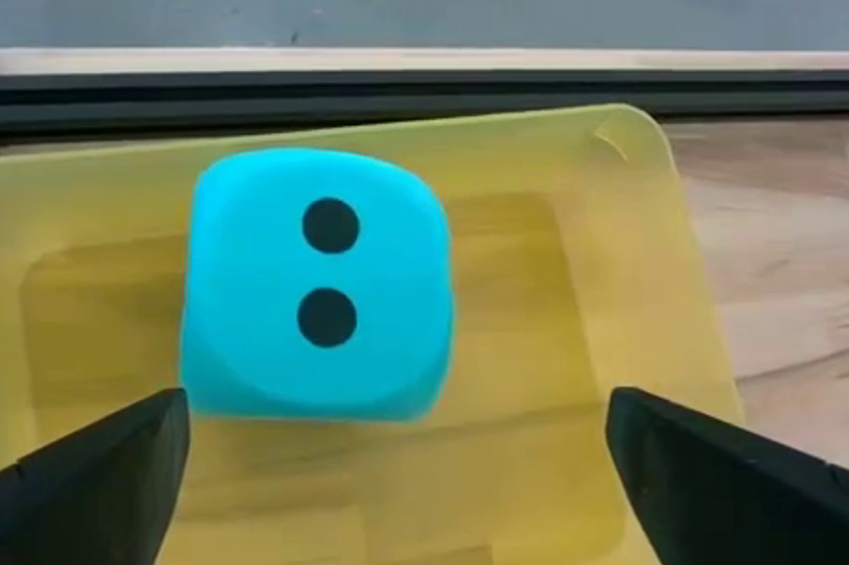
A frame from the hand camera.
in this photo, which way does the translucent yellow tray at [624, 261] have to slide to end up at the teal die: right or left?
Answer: left
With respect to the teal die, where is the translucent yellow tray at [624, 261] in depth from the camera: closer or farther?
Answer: farther
